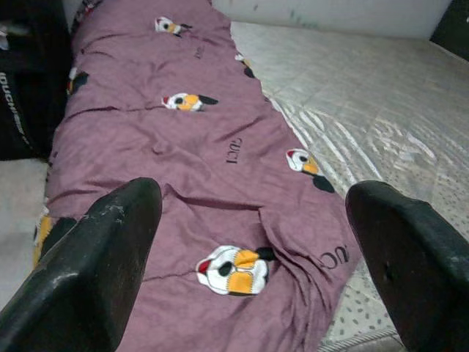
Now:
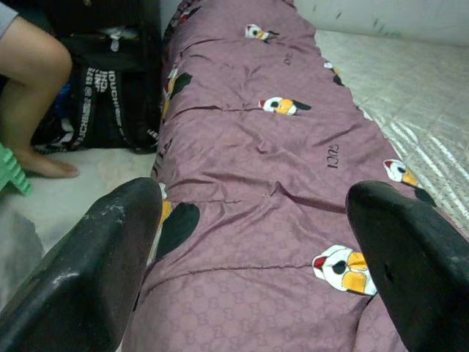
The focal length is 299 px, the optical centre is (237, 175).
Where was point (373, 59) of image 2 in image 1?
[289, 49]
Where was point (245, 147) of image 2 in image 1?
[141, 148]
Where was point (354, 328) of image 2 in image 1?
[231, 333]
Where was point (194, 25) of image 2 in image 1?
[97, 19]
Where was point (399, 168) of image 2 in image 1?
[301, 157]
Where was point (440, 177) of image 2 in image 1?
[341, 162]
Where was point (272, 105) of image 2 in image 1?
[176, 101]
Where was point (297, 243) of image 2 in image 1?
[184, 248]
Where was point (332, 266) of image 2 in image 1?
[217, 269]
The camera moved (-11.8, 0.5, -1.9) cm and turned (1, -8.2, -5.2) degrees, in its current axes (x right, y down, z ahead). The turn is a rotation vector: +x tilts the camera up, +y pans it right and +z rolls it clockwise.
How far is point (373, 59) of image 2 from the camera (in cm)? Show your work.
In image 1: (289, 49)
Lens distortion: small
Without the rotation = (289, 49) rotated by (-1, 8.2, 5.2) degrees = (345, 58)
Parallax in x = 345 - 373 = -28 px
Pixels from centre = 345 - 237 = 108 px
Depth = (focal length * move right - pixels from centre * move ahead) / parallax = (299 * (-11.8) - 108 * (-1.9)) / (-28) = (-3528.2 - (-205.2)) / (-28) = -3323 / (-28) = 118.7 cm
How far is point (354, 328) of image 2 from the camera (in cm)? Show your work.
In image 1: (231, 333)
Lens distortion: small
Without the rotation = (231, 333) rotated by (-1, 8.2, 5.2) degrees = (259, 341)
Parallax in x = 259 - 354 = -95 px
Pixels from centre = 259 - 237 = 22 px
Depth = (focal length * move right - pixels from centre * move ahead) / parallax = (299 * (-11.8) - 22 * (-1.9)) / (-95) = (-3528.2 - (-41.8)) / (-95) = -3486.4 / (-95) = 36.7 cm
